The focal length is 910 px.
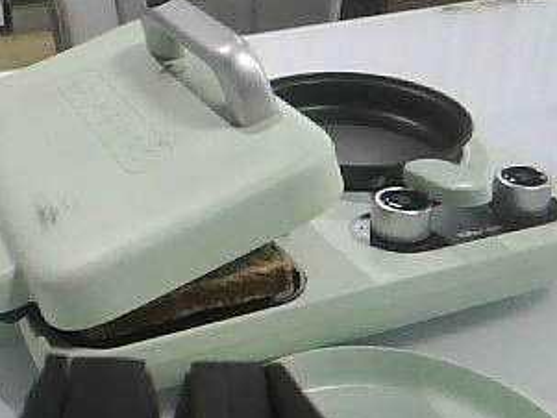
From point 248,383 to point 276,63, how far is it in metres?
0.864

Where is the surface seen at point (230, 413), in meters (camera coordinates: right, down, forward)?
(-0.006, 0.024, 0.104)

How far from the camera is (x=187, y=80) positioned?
52.3 centimetres

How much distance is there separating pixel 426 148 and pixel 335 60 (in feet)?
1.134

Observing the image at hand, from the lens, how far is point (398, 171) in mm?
566

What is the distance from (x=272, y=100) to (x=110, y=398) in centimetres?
37.4

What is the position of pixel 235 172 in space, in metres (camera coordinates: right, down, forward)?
(-0.020, -0.017, 0.435)

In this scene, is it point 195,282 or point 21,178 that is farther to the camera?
point 21,178

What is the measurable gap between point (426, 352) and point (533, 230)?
9.3cm

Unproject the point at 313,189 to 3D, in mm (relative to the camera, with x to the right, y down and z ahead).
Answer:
(17, -9, 440)

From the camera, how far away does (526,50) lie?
1.006m

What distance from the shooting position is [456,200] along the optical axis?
49.6cm

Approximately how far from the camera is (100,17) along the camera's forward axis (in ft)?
4.446

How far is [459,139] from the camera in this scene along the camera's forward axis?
61.2cm

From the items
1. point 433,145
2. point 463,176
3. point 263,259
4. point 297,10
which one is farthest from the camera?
point 297,10

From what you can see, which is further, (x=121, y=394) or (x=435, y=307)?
(x=435, y=307)

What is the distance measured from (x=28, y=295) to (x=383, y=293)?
7.32 inches

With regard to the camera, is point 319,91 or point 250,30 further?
point 250,30

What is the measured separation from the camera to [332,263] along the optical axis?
500mm

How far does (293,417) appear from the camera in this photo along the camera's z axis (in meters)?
0.101

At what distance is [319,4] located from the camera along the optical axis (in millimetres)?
1447

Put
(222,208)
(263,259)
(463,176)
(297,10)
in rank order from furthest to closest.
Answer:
1. (297,10)
2. (463,176)
3. (263,259)
4. (222,208)

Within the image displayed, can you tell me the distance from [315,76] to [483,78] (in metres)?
0.287
